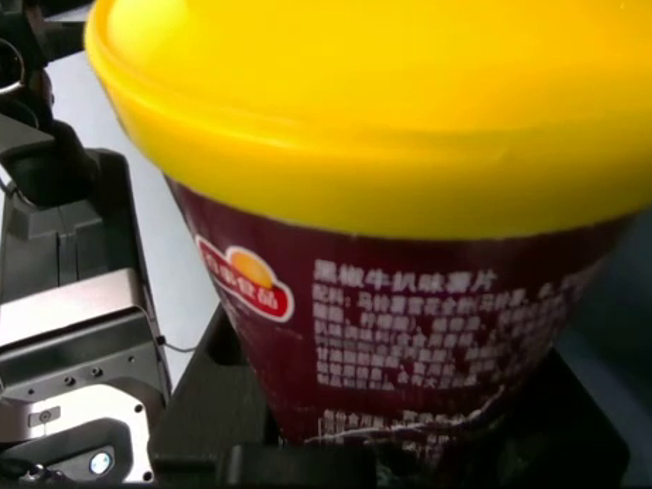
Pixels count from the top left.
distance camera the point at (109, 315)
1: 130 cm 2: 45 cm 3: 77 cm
2
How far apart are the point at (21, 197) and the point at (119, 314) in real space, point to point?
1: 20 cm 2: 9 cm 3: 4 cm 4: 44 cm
1
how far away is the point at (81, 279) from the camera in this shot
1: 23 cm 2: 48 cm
2
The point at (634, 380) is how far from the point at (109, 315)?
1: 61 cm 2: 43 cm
2
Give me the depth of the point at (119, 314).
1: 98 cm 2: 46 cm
2
